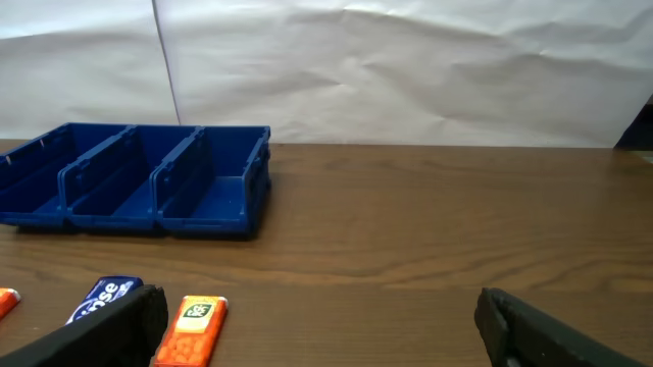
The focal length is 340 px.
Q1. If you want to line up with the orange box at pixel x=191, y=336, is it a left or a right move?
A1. left

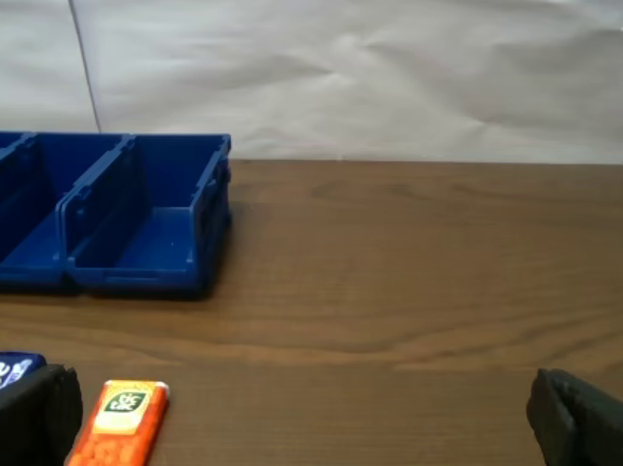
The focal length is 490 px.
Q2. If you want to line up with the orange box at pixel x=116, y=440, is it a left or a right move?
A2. left

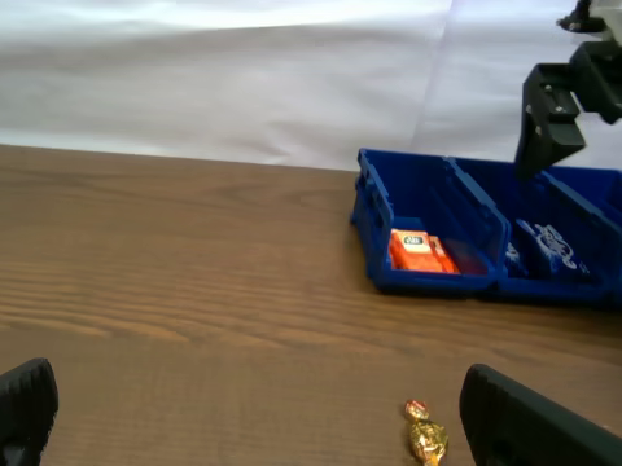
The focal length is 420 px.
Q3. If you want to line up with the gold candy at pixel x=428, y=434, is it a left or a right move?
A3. right

